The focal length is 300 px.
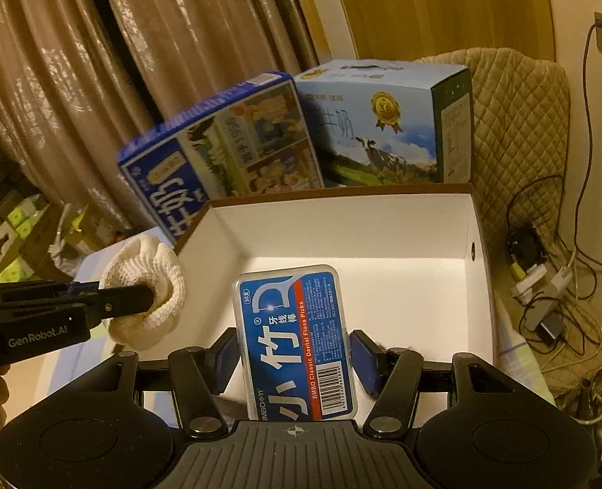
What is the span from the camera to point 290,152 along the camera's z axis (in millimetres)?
473

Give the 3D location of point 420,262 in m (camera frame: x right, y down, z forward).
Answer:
(0.155, 0.022, 0.378)

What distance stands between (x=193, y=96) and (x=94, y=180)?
758 millimetres

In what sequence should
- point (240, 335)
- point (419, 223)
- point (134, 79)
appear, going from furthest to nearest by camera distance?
1. point (134, 79)
2. point (419, 223)
3. point (240, 335)

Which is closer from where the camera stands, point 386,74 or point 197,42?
point 386,74

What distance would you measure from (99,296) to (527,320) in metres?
0.745

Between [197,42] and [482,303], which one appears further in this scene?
[197,42]

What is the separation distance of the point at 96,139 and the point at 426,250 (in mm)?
1655

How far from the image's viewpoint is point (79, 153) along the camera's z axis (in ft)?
4.327

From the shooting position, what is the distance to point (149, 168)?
0.386 m

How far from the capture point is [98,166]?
4.640 feet

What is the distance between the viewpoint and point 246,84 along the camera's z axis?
0.428 meters

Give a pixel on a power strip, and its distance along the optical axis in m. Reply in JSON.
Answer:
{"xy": [539, 309], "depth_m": 0.493}

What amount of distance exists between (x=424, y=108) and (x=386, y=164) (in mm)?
125

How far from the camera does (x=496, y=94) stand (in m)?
0.461

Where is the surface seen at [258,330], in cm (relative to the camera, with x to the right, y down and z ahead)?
(-1.9, 3.7, 12.9)

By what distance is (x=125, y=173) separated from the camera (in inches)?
14.70

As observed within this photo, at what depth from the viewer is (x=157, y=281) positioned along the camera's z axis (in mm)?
195
